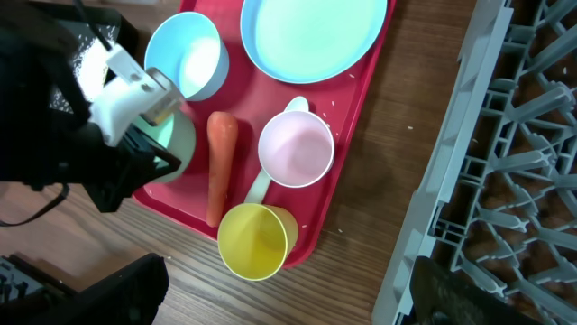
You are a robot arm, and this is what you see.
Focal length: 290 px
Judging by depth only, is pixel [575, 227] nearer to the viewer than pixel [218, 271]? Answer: yes
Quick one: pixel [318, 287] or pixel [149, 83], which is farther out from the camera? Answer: pixel [318, 287]
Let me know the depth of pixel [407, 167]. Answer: 33.3 cm
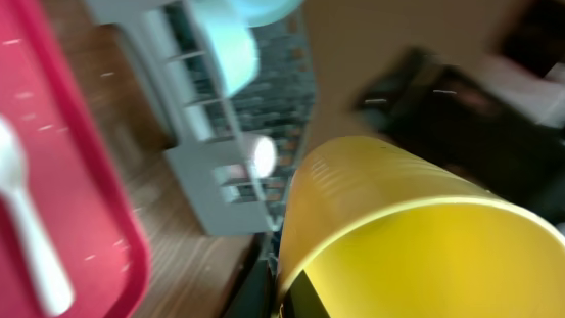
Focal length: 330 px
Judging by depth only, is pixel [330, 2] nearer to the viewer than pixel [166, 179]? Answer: no
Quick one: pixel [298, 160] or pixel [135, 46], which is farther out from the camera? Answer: pixel [298, 160]
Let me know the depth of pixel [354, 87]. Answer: 80.7 cm
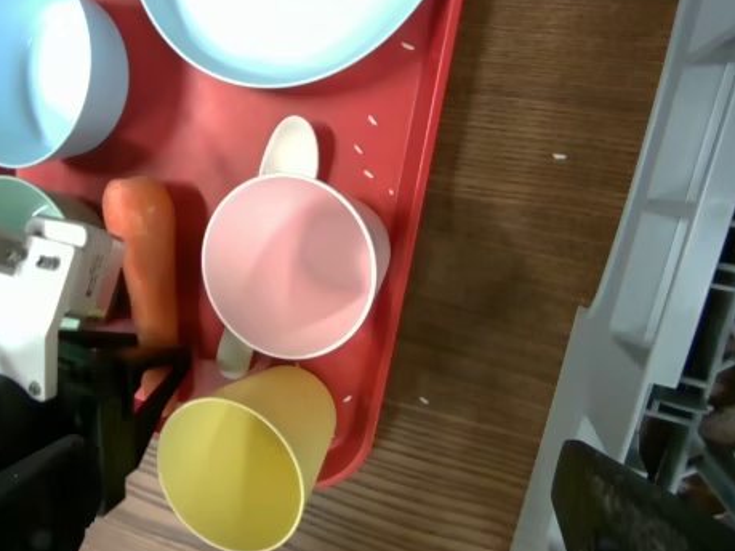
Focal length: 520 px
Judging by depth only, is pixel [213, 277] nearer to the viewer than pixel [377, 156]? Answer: yes
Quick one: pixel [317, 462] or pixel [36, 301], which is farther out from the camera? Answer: pixel [317, 462]
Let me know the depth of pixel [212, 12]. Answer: 28.3 cm
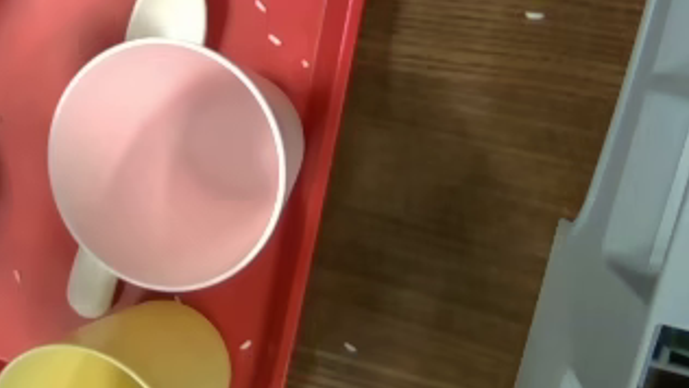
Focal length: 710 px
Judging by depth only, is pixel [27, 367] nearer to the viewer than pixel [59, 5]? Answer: yes
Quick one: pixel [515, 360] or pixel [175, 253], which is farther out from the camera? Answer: pixel [515, 360]
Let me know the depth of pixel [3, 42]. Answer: 29.5 cm
